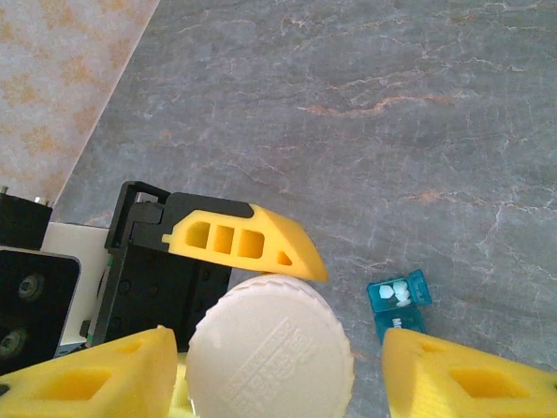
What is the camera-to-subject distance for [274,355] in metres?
0.085

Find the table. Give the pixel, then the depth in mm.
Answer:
(369, 99), 401 mm

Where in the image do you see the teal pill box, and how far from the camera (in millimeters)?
[399,300], 338 millimeters

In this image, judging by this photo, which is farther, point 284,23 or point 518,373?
point 284,23

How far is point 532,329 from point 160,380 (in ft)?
1.060

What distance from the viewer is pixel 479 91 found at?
348 mm

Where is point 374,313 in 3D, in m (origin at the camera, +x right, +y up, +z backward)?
(0.089, -0.097, -0.338)

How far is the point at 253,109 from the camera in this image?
0.474 metres

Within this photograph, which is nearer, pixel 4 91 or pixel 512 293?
pixel 512 293

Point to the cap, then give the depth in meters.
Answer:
(270, 361), 0.085 meters

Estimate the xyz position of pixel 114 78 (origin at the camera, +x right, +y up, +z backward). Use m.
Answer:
(-0.316, 0.252, -0.700)

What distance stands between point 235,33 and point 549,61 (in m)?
0.377

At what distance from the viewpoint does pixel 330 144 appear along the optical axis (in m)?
0.413

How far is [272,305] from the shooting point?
88mm

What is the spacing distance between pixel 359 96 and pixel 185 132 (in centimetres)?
25.4

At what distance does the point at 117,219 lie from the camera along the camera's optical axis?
0.169 metres

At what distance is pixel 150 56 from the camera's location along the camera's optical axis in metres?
0.596

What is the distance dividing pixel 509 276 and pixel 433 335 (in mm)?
83

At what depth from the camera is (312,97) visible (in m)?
0.435

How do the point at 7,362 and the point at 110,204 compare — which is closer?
the point at 7,362
